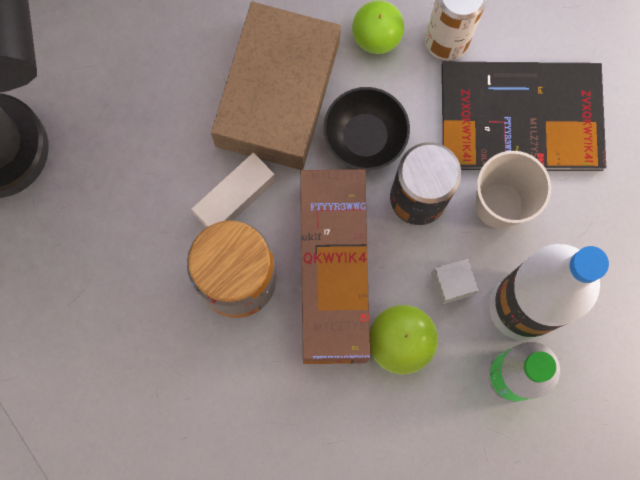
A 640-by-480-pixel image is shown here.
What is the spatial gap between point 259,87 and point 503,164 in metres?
0.284

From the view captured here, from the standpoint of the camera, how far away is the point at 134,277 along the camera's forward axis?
1222 millimetres

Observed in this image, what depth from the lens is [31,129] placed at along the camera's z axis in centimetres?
121.7

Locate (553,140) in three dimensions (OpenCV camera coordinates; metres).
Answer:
(0.270, -0.115, 1.244)

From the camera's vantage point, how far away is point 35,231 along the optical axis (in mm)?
1231

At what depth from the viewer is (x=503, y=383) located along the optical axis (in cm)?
112.6

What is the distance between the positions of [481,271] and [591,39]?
312mm

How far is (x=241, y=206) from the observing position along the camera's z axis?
47.65 inches

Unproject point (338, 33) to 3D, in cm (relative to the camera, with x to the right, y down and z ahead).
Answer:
(2.1, -23.3, 121.8)

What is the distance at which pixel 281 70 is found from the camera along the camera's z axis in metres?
1.208

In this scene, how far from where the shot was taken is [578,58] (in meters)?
1.277

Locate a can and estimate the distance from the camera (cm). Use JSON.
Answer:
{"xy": [452, 27], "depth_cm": 117.1}

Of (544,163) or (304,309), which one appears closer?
(304,309)

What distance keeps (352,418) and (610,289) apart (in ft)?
1.077

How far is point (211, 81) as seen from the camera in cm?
126.7

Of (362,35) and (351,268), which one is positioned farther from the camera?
(362,35)

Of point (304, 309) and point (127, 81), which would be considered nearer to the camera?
point (304, 309)

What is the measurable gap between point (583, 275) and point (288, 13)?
1.606 ft
